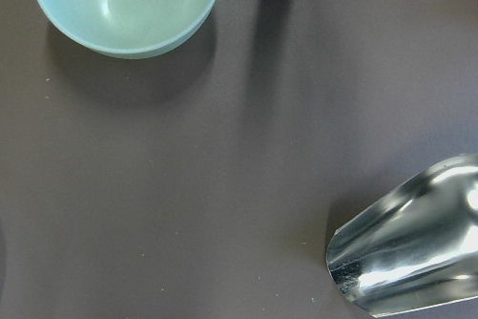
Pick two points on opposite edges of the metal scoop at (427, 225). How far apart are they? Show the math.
Actual span ~ 9.5 cm
Endpoints: (417, 174), (443, 304)
Apparent span = sqrt((443 - 417)**2 + (304 - 174)**2) = 133 px
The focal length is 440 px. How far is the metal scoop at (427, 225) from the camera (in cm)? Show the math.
Depth = focal length * actual span / apparent span = 440 * 9.5 / 133 = 31.4 cm
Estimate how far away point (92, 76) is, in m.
0.35
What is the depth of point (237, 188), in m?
0.35
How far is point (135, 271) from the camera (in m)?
0.34
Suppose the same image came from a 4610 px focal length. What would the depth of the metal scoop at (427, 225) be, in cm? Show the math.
Depth = focal length * actual span / apparent span = 4610 * 9.5 / 133 = 329.3 cm
